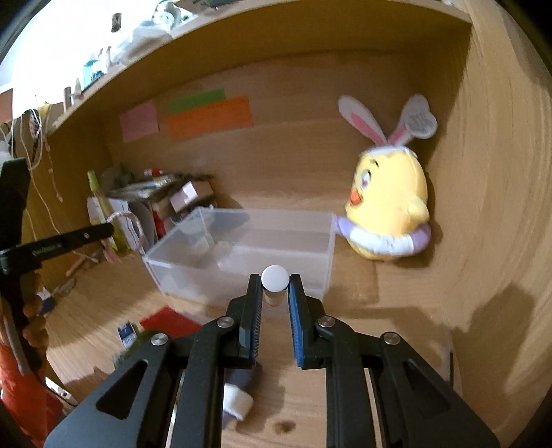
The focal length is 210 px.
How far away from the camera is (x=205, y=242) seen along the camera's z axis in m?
0.410

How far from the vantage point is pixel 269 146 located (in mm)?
402

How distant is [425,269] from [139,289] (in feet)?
1.633

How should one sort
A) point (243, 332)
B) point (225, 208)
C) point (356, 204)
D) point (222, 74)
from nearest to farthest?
1. point (243, 332)
2. point (356, 204)
3. point (222, 74)
4. point (225, 208)

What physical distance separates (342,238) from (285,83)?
314 mm

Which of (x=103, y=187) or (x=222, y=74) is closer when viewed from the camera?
(x=222, y=74)

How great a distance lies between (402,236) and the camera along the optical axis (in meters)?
0.242

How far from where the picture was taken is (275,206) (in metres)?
0.465

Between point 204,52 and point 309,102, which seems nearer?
point 204,52

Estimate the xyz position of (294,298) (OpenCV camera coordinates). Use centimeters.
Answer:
(1.0, 3.2, 9.4)

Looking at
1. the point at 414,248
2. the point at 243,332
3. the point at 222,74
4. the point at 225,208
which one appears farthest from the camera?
the point at 225,208

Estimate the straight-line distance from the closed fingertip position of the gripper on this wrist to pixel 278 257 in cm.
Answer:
23.9

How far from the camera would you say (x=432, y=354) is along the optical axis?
0.532 ft

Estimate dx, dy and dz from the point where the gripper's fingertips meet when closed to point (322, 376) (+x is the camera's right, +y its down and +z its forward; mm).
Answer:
(52, 118, 51)

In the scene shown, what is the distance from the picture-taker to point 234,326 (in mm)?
74

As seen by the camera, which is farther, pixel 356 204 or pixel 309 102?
pixel 309 102

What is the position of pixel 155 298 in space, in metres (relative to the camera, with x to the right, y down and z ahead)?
(-0.196, 0.116, 0.305)

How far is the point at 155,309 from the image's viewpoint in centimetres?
28.4

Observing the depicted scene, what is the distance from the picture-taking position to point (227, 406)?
0.434 ft

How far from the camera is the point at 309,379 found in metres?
0.179

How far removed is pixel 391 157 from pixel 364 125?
0.092m

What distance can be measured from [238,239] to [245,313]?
328 millimetres

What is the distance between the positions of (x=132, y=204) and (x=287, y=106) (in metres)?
0.362

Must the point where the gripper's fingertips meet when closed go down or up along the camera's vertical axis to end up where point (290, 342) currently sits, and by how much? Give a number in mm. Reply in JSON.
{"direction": "down", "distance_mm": 97}

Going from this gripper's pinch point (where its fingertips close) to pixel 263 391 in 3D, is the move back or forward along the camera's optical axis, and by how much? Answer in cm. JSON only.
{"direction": "forward", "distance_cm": 4.4}

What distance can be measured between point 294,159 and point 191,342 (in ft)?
1.273

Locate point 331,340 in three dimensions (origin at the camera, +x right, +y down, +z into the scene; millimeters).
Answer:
(21, 40, 66)
